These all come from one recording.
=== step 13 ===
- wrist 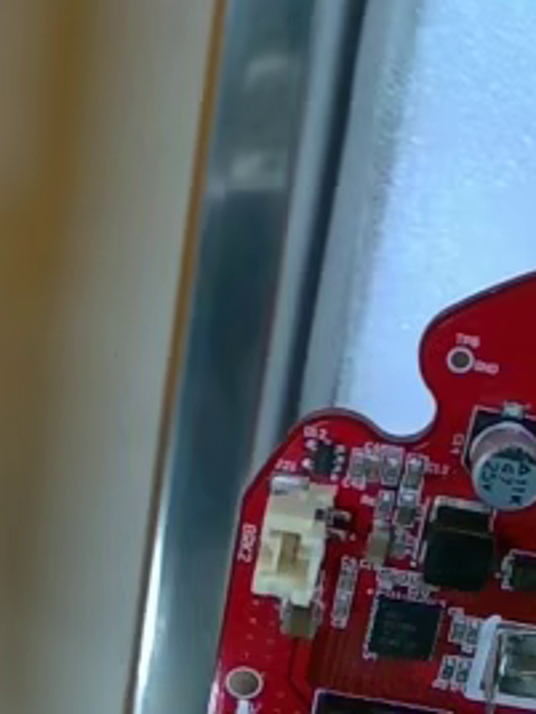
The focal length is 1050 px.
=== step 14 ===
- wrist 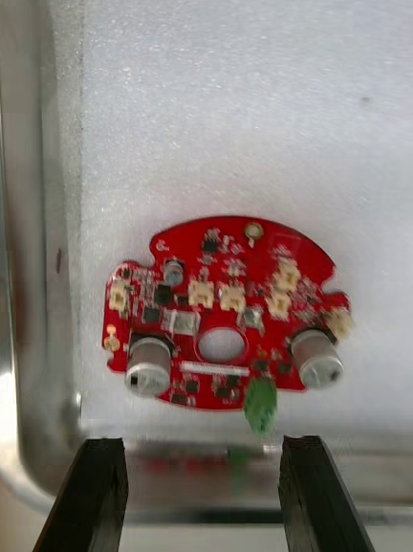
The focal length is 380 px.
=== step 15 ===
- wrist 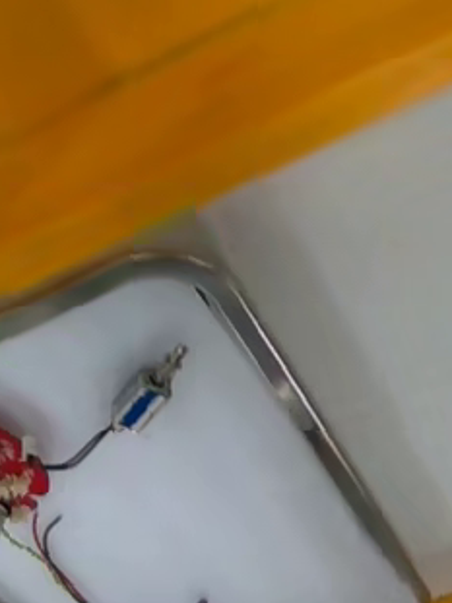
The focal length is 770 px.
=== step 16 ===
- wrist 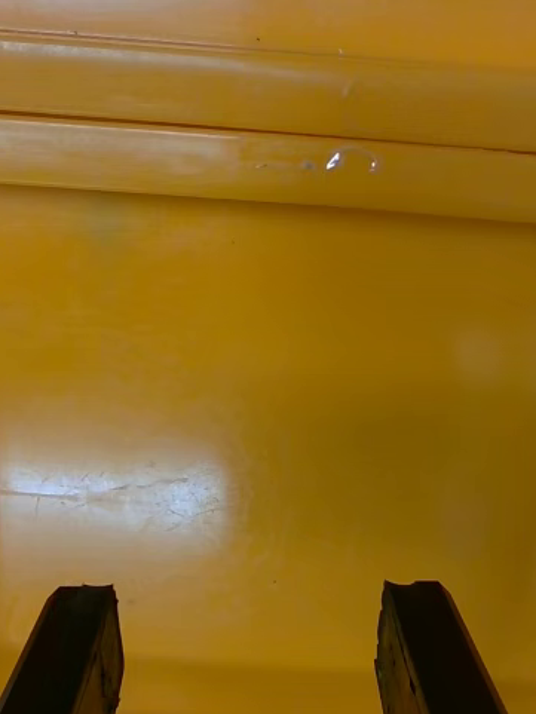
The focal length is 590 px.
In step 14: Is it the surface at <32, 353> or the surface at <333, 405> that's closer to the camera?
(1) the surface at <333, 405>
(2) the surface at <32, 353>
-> (2)
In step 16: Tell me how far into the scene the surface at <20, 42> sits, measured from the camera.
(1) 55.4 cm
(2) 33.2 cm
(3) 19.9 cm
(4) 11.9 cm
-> (4)
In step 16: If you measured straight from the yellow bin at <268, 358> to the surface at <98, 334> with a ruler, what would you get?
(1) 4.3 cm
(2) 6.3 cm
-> (2)
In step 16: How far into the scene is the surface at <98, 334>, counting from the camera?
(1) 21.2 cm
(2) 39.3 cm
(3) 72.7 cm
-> (1)
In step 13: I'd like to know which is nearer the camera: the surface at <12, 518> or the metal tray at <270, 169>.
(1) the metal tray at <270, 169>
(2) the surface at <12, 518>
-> (1)
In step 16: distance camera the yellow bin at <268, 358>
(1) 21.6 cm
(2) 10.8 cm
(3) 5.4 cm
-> (1)
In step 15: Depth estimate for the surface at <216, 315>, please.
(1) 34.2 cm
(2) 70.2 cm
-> (1)
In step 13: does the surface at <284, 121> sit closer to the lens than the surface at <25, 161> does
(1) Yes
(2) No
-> (1)
